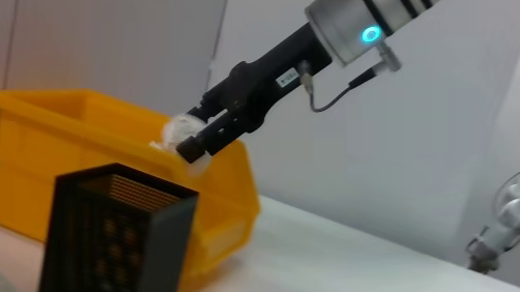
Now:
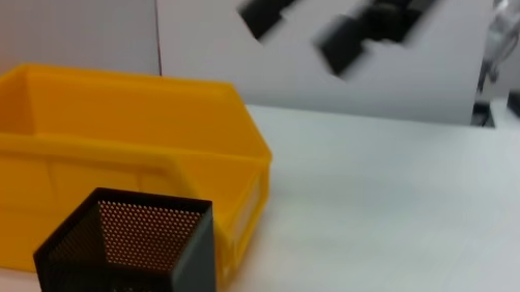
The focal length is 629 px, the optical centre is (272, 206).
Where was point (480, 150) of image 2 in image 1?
[443, 275]
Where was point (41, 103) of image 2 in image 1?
[92, 121]
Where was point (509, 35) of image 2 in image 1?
[514, 230]
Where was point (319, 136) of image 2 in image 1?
[309, 228]
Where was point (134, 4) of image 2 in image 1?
[188, 85]
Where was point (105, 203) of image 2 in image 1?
[117, 177]
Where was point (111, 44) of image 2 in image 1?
[160, 107]
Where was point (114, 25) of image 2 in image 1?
[167, 94]
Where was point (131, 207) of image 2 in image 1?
[136, 184]
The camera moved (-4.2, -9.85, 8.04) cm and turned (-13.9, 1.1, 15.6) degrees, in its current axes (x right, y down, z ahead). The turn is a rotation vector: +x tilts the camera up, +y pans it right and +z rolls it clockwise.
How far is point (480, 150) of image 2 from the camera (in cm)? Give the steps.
Same point in image 1: (443, 275)
Lens distortion: small
Without the rotation = (443, 275) rotated by (13.9, -1.1, -15.6) degrees = (424, 76)
Shift in y = 76 - 150 = -74 px
Pixels from centre = 76 - 206 = -130 px
Depth = (focal length * move down - pixels from centre * move ahead) / shift = (629 * (-9.85) - (-130) * 8.04) / (-74) = (-6195.65 - (-1045.2)) / (-74) = -5150.45 / (-74) = 69.6 cm
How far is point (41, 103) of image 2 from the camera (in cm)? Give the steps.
Same point in image 1: (92, 121)
Lens distortion: small
Without the rotation = (92, 121) rotated by (13.9, -1.1, -15.6) degrees = (30, 16)
Shift in y = 16 - 103 = -87 px
Pixels from centre = 16 - 206 = -190 px
Depth = (focal length * move down - pixels from centre * move ahead) / shift = (629 * (-9.85) - (-190) * 8.04) / (-87) = (-6195.65 - (-1527.6)) / (-87) = -4668.05 / (-87) = 53.7 cm
